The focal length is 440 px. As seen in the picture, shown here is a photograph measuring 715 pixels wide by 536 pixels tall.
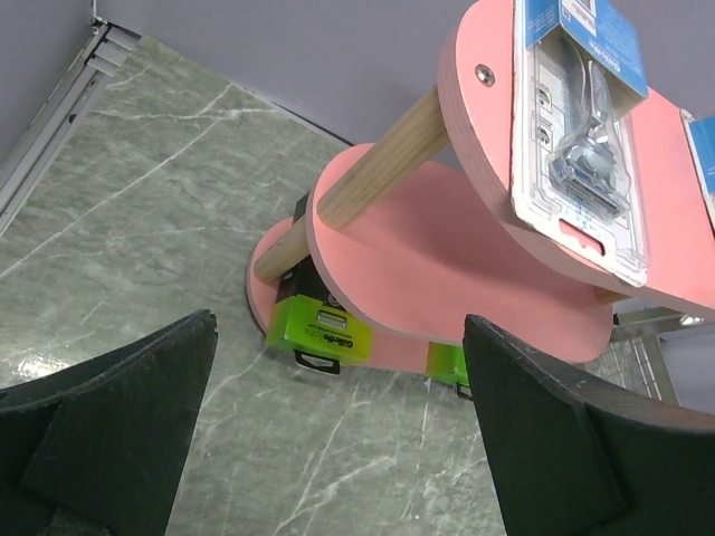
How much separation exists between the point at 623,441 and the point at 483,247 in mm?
390

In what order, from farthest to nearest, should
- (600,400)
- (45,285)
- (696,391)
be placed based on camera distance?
1. (696,391)
2. (45,285)
3. (600,400)

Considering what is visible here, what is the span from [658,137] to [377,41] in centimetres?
32.3

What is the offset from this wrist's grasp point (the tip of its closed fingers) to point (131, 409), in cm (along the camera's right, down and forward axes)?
(-4.3, 1.2, -5.6)

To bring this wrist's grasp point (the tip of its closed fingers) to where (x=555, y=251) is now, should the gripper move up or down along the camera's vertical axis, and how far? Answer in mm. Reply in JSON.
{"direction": "up", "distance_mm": 27}

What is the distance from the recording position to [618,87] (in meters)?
0.26

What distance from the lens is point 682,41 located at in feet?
1.41

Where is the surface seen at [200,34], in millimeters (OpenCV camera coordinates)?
(-188, -287, 526)

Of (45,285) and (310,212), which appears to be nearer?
(310,212)

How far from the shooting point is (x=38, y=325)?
393mm

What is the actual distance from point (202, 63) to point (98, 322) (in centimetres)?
35.5

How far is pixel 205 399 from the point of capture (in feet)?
1.46

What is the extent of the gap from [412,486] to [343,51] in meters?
0.54

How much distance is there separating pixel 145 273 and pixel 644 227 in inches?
17.18

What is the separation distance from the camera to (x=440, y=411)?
23.20 inches

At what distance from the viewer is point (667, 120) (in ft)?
1.10

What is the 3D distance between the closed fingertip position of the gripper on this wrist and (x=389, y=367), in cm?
40.3

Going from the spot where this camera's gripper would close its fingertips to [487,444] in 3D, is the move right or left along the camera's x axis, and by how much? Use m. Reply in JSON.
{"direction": "right", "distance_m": 0.043}

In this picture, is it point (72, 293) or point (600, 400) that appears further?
point (72, 293)

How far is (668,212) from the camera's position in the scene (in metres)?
0.28

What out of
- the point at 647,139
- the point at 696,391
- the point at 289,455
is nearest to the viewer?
the point at 647,139

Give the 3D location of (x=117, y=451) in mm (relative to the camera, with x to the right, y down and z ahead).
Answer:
(-49, 37, 89)

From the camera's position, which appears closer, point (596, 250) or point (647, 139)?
point (596, 250)

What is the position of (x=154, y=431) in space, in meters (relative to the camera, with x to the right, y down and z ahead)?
(-0.049, 0.039, 0.105)

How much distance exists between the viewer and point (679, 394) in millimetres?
899

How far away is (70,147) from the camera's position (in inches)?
17.83

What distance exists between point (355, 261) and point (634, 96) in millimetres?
216
